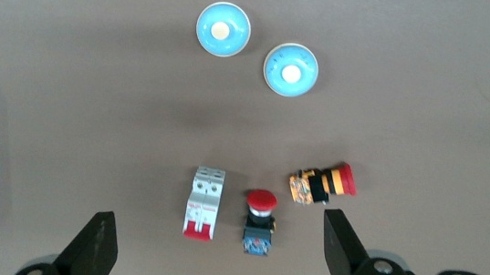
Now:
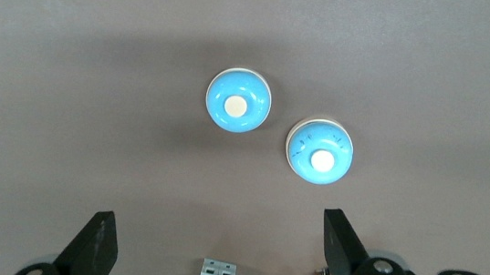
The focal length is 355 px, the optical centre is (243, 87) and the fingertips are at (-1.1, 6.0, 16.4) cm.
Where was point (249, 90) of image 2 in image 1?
[231, 18]
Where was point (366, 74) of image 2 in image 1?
[328, 5]
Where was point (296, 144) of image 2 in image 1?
[270, 62]
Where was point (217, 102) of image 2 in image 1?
[205, 28]
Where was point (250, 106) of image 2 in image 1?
[232, 32]
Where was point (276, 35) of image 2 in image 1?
out of view
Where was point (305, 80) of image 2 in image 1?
[278, 12]
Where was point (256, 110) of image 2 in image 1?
[238, 36]
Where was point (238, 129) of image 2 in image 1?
[223, 53]
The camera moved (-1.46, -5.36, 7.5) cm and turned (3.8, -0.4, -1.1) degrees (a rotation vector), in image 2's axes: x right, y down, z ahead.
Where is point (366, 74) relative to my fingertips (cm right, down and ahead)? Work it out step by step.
Same point in image 1: (328, 5)
Lens distortion: small
With the camera's turn undone = (328, 5) rotated by (-3.8, 0.4, 1.1) degrees = (331, 31)
Shift in y = 31 - 74 = -43 px
Pixels from centre = 31 - 87 = -56 px
Depth = (focal length × move down - pixels from centre × move ahead) / shift = (355 × (-5.36) - (-56) × 7.5) / (-43) = (-1902.8 - (-420)) / (-43) = -1482.8 / (-43) = 34.5 cm
Right of the camera = (x - centre x) × depth / focal length = (366 - 243) × 34.5 / 355 = 12.0 cm
Down from the camera = (y - centre y) × depth / focal length = (74 - 87) × 34.5 / 355 = -1.3 cm
From the fingertips = (right, down, depth) - fingertips = (12.0, -1.3, 34.5) - (-1.1, 6.0, 16.4) = (13.1, -7.3, 18.1) cm
Between the fingers? no
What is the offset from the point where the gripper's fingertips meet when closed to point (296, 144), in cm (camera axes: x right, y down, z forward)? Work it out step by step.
Same point in image 1: (270, 62)
Lens distortion: small
With the camera's turn undone = (270, 62) rotated by (-3.8, 0.4, 1.1) degrees = (273, 86)
Shift in y = 86 - 144 = -58 px
Pixels from centre = 86 - 87 = -1 px
Depth = (focal length × move down - pixels from centre × move ahead) / shift = (355 × (-5.36) - (-1) × 7.5) / (-58) = (-1902.8 - (-7.5)) / (-58) = -1895.3 / (-58) = 32.7 cm
Right of the camera = (x - centre x) × depth / focal length = (296 - 243) × 32.7 / 355 = 4.9 cm
Down from the camera = (y - centre y) × depth / focal length = (144 - 87) × 32.7 / 355 = 5.3 cm
From the fingertips = (right, down, depth) - fingertips = (4.9, 5.3, 32.7) - (-1.1, 6.0, 16.4) = (6.0, -0.7, 16.3) cm
Between the fingers? no
